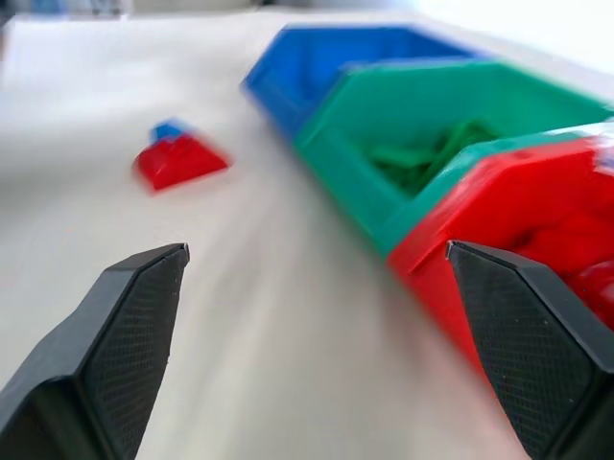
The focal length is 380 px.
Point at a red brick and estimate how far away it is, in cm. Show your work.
Pixel: (179, 160)
Edges: (139, 171), (214, 148)
Apparent size = sqrt((214 - 139)**2 + (171 - 148)**2) = 78 px
True size ~ 5.6 cm
Depth = focal length * true size / apparent size = 380 * 5.6 / 78 = 27.3 cm
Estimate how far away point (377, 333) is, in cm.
18.9
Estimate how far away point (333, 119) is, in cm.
25.8
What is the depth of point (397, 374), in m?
0.174
